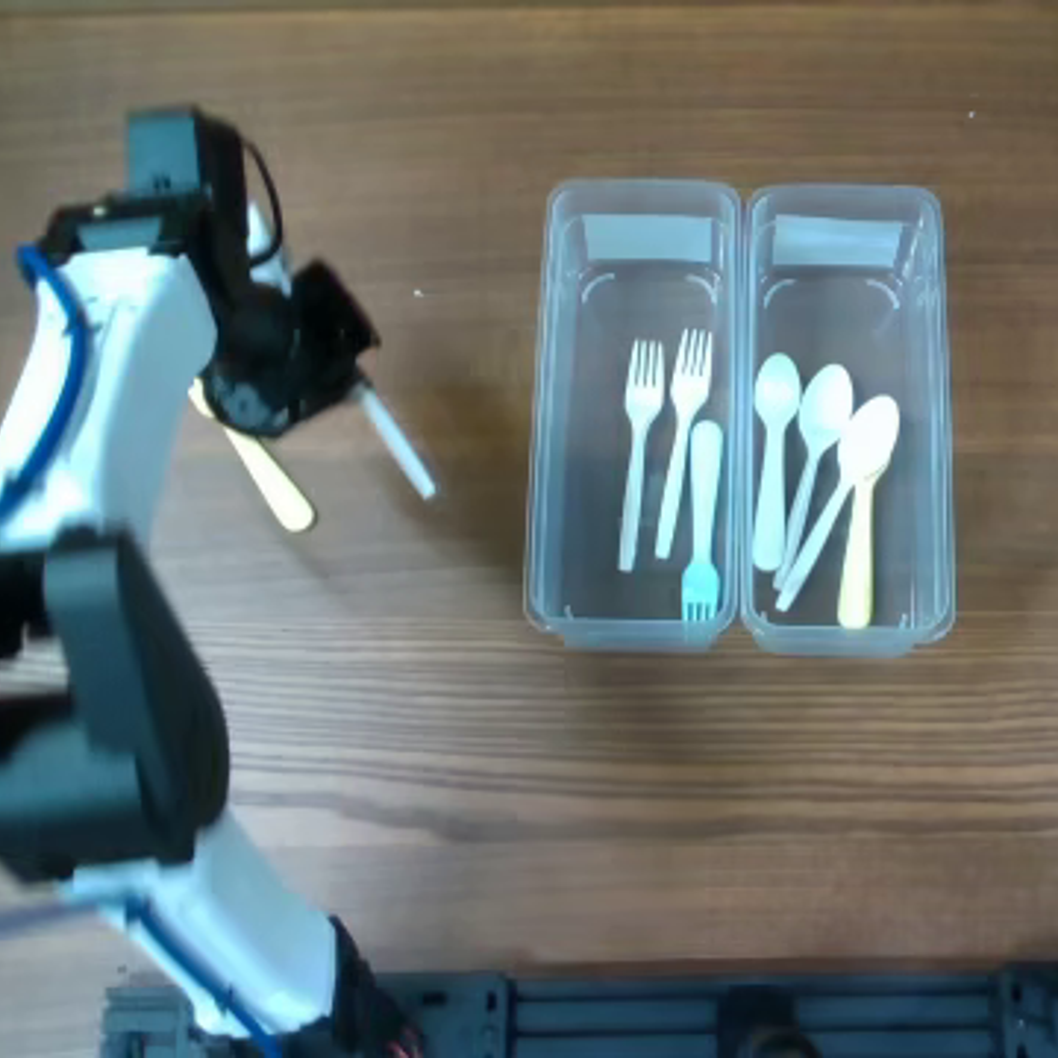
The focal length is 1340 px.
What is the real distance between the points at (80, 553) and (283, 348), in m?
0.305
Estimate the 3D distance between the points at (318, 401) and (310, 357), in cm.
3.5
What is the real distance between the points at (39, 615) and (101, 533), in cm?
5.7
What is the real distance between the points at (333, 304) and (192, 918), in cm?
36.5
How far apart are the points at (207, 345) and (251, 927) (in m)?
0.263
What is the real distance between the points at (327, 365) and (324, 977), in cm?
33.7
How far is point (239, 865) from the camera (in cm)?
59.3
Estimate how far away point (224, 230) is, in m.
0.638
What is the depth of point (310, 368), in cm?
77.1
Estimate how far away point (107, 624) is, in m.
0.456
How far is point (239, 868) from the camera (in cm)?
59.2
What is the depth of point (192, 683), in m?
0.501
